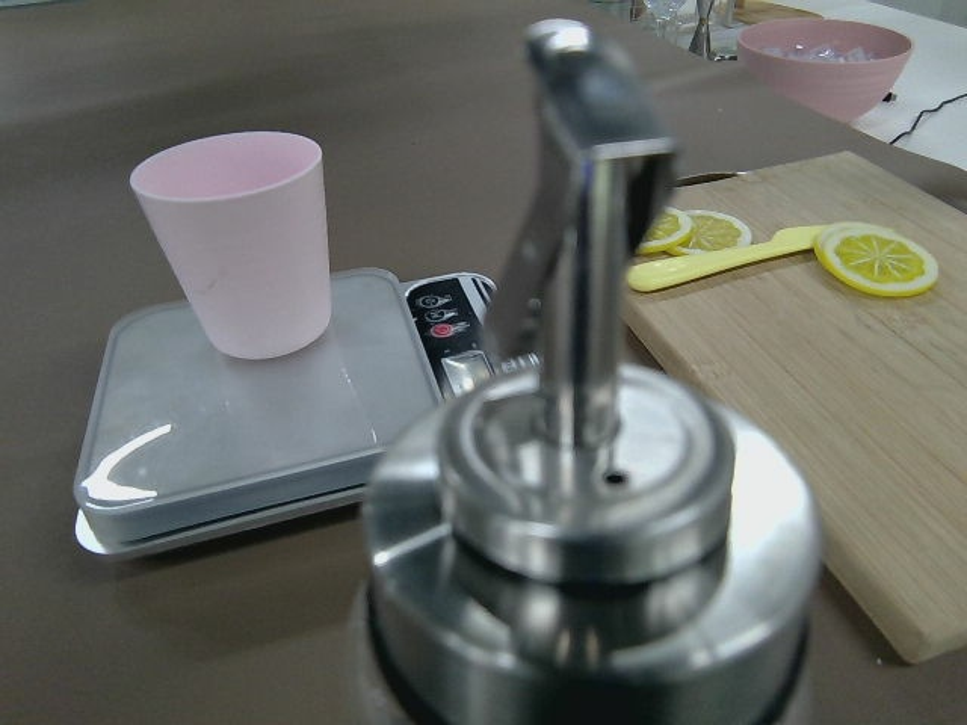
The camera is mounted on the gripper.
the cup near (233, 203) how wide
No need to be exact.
65 millimeters
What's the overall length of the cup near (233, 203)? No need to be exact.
101 millimeters
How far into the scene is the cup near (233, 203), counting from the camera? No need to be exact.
260 millimeters
